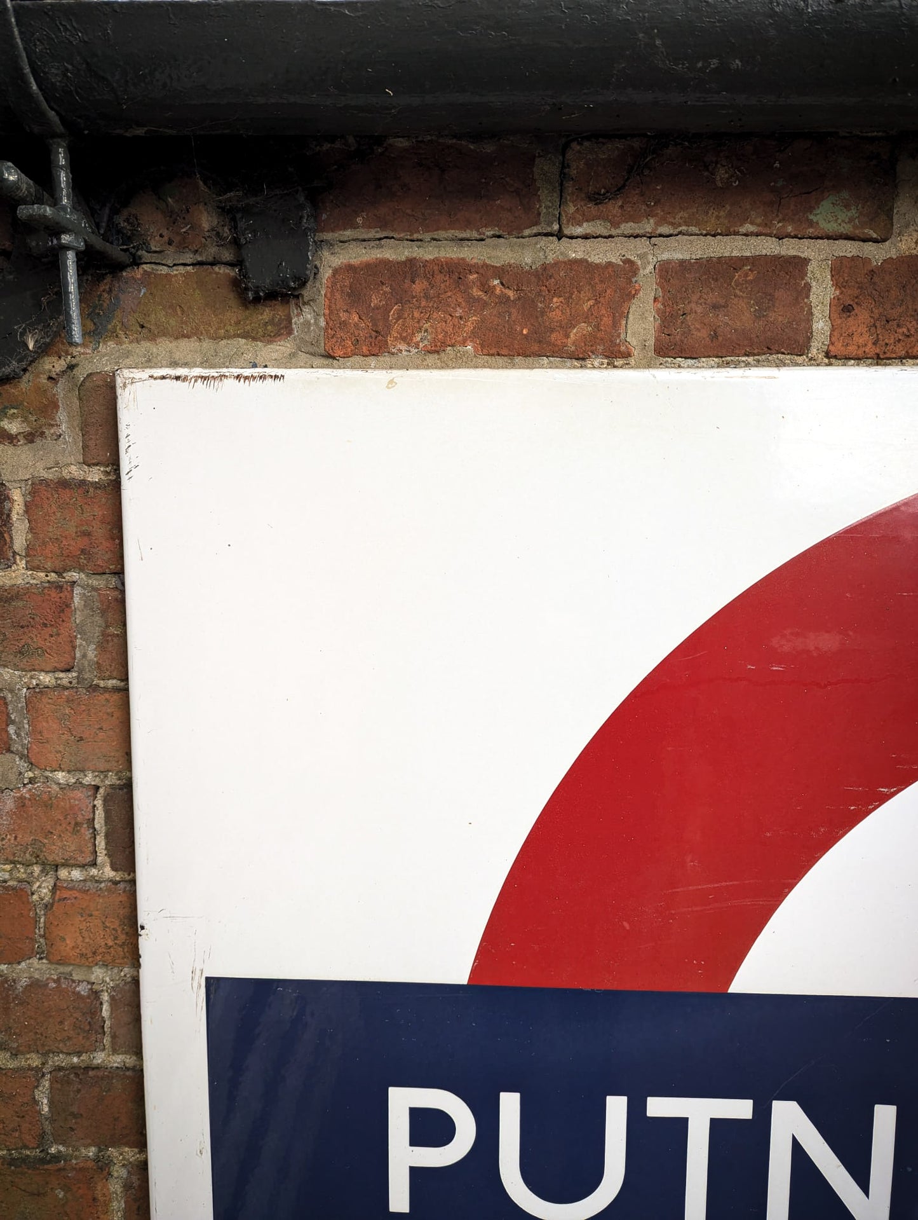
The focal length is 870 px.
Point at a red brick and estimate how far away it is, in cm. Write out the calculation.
Location: (729, 185)
Edge pixels: (566, 185), (892, 188)
Apparent span = √((892 − 566)² + (188 − 185)²) = 326 px
Physical span ≈ 22.0 cm
Distance = focal length × physical span / apparent span = 870 × 22.0 / 326 = 58.7 cm
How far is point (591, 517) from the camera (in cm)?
59.7
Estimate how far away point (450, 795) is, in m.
0.617
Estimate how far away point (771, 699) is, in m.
0.604
